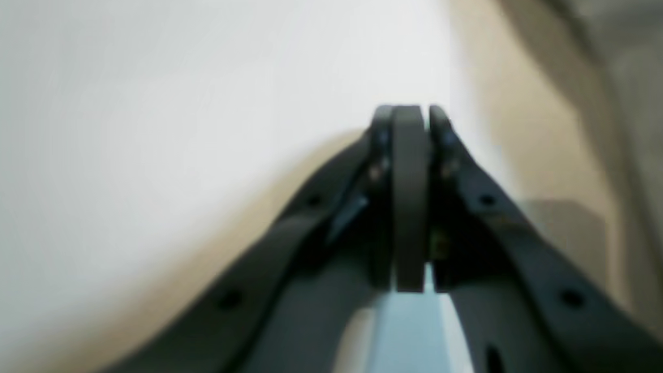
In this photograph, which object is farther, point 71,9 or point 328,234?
point 71,9

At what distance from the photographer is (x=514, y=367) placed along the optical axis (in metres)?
0.068

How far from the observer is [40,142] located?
0.408 ft

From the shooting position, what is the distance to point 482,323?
8.2cm

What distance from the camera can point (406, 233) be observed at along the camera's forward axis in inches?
3.88

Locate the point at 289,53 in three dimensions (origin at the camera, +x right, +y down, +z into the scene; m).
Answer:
(-0.011, -0.035, 0.118)

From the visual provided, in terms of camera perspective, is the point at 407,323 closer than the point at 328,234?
No

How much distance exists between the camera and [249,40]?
11.8cm

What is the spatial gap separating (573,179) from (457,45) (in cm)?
5.0

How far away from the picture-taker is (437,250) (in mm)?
99

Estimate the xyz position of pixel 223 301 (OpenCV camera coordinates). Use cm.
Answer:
(-1.5, 1.7, 6.9)

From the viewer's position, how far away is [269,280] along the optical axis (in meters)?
0.071

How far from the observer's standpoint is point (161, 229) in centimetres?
12.5

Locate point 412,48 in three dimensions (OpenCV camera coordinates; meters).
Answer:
(0.022, -0.038, 0.116)

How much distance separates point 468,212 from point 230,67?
73 millimetres

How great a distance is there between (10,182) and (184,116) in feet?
0.152

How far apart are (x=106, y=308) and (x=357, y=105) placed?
84 mm

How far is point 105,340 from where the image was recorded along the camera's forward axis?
0.421ft

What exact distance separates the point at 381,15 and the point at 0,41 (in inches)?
3.83

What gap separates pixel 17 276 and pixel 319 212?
0.296ft
